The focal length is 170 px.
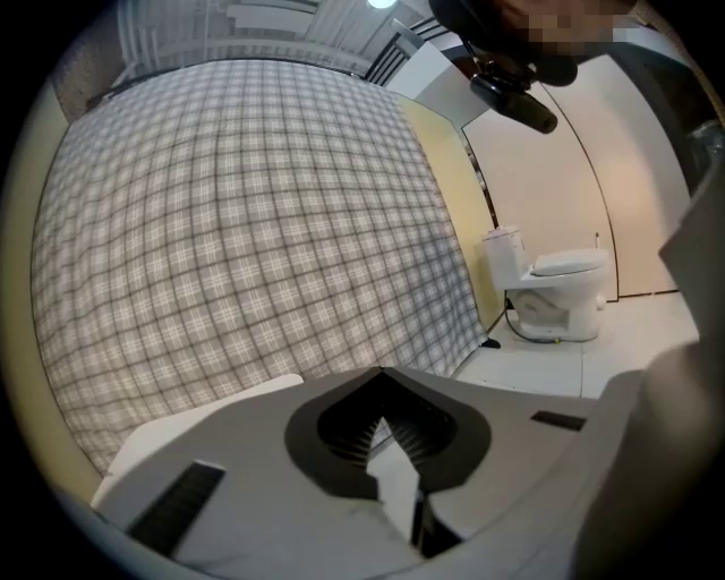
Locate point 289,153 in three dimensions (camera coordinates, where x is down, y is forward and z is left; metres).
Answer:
(-0.405, 0.412, 0.228)

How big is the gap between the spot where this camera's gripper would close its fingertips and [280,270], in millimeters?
383

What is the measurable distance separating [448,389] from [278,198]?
523 millimetres

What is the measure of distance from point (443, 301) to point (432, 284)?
0.315 feet

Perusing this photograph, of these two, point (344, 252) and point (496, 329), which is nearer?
point (344, 252)

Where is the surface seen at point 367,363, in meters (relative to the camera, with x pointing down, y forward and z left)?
(0.229, 0.494, -0.007)

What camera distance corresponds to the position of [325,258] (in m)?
0.455

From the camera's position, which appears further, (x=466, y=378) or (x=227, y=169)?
(x=466, y=378)

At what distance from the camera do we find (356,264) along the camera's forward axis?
48.9cm

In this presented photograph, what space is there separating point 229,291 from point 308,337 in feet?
0.750

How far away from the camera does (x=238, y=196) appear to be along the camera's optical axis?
1.179 ft

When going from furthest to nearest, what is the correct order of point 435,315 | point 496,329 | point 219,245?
1. point 496,329
2. point 435,315
3. point 219,245

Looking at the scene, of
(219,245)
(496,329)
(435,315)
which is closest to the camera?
(219,245)

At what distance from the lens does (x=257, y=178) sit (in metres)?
0.381

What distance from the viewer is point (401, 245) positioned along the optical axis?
1.908ft

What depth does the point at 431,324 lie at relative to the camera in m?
0.626

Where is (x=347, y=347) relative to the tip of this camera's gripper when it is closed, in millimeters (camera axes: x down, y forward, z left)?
(117, 363, 60)

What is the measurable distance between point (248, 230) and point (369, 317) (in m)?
0.410

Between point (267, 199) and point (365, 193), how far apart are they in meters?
0.292

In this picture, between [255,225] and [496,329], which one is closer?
[255,225]

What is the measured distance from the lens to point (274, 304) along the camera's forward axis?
39.7 centimetres

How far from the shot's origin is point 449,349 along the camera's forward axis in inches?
26.22

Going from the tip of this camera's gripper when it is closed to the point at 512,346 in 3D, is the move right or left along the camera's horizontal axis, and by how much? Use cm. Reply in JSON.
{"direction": "right", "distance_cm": 77.1}

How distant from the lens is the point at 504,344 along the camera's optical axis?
75.4cm

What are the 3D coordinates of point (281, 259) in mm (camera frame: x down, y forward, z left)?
(-71, 407, 213)

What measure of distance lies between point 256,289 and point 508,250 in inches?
38.70

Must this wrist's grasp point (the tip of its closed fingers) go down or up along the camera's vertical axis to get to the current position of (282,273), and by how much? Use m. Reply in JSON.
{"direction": "up", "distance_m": 0.090}
